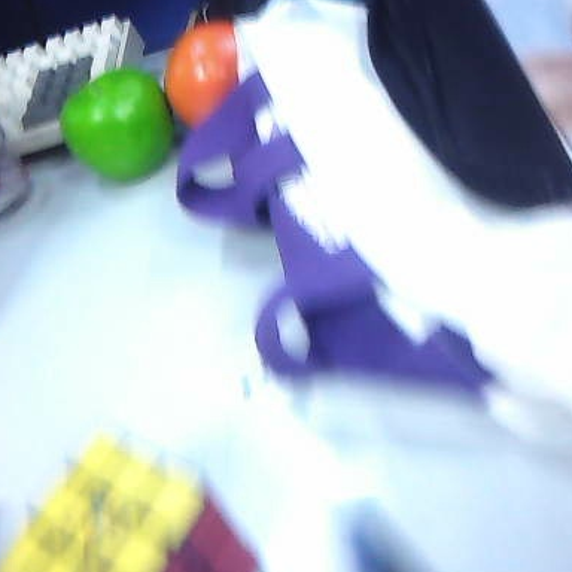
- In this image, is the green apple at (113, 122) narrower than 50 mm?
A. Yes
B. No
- B
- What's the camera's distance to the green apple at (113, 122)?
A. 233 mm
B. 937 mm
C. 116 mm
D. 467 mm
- D
